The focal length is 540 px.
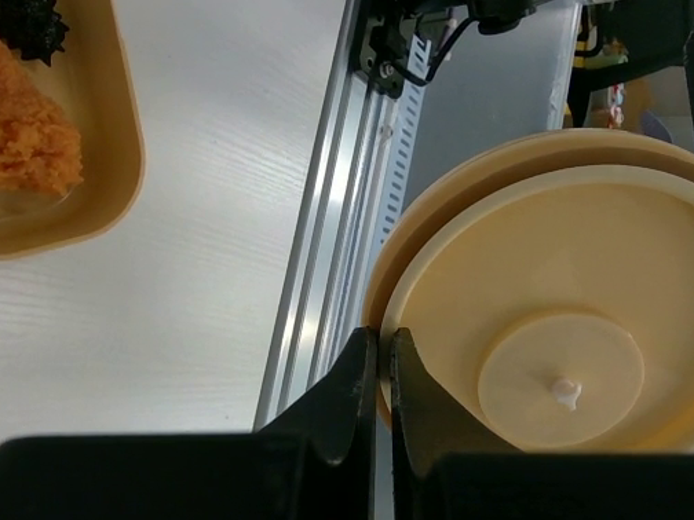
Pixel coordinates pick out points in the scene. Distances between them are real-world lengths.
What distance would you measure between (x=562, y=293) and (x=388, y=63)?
37.4 cm

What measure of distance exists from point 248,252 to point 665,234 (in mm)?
284

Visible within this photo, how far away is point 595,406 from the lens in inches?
5.87

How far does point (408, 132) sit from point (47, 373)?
14.46 inches

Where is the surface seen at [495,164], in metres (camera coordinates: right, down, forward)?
(0.034, -0.022, 0.123)

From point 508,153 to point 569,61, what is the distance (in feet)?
3.075

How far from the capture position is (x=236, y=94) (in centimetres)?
34.9

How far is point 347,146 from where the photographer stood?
0.448 meters

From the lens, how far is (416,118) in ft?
1.733

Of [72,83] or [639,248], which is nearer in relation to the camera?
[639,248]

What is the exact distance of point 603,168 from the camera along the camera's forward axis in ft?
0.382

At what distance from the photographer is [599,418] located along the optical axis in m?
0.151

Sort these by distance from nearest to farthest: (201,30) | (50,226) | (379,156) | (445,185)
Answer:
(445,185) → (50,226) → (201,30) → (379,156)

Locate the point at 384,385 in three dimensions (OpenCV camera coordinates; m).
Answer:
(0.007, 0.024, 0.101)

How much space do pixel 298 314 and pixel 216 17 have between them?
0.699ft

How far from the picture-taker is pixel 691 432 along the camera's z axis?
14.8 centimetres

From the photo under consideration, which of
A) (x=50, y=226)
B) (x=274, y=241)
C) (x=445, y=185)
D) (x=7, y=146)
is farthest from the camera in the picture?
(x=274, y=241)

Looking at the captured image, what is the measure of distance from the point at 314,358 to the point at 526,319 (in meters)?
0.320

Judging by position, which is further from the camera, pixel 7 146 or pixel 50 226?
pixel 50 226

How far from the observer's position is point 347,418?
3.33 inches

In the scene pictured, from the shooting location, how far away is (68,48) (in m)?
0.252

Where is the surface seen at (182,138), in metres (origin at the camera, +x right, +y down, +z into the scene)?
(-0.096, -0.071, 0.321)

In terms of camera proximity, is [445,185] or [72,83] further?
[72,83]
